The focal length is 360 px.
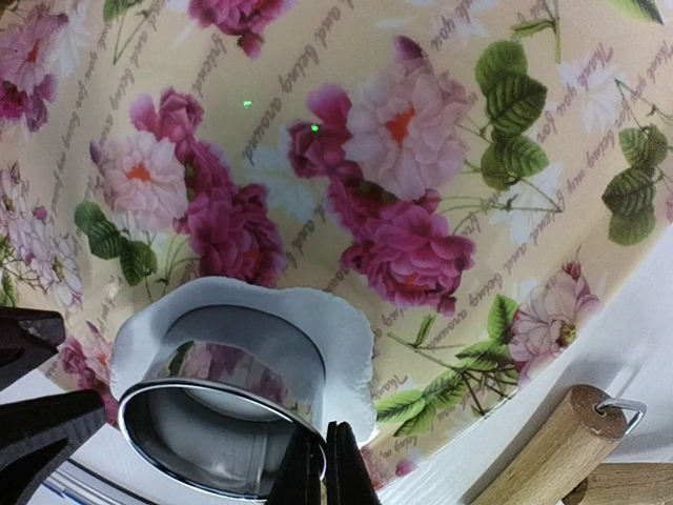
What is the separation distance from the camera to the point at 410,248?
94 mm

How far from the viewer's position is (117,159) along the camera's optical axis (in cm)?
9.3

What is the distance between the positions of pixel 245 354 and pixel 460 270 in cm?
6.2

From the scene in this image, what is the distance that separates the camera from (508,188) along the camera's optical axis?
3.32 inches

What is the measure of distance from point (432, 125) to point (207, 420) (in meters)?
0.11

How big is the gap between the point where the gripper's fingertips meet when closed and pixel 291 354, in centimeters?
2.7

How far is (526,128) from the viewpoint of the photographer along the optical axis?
0.254ft

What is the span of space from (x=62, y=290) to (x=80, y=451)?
0.17m

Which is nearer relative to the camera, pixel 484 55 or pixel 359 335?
pixel 484 55

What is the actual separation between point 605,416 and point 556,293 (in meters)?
0.06

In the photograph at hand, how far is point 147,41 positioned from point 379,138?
68 millimetres

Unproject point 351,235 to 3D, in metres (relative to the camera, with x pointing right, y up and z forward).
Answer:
(0.006, 0.005, 0.094)

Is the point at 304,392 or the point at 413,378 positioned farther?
the point at 413,378

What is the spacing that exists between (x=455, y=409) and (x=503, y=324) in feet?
0.11

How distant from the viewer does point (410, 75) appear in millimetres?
76

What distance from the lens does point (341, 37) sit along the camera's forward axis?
0.07 meters

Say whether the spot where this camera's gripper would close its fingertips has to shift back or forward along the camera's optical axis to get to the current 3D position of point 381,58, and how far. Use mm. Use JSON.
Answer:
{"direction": "back", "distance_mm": 19}

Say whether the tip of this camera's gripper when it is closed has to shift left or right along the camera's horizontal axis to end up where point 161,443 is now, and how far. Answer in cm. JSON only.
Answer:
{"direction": "left", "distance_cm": 5.6}

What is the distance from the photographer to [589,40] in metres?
0.06

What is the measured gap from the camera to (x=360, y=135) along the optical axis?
0.08 metres

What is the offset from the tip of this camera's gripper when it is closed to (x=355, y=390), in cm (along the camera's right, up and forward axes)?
(0.6, 0.9, 1.2)

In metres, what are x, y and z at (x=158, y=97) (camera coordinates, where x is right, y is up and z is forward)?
(-0.046, 0.042, 0.084)

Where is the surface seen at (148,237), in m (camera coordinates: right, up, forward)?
(-0.055, 0.005, 0.103)

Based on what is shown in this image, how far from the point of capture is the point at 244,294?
10.0 centimetres

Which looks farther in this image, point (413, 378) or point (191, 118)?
point (413, 378)
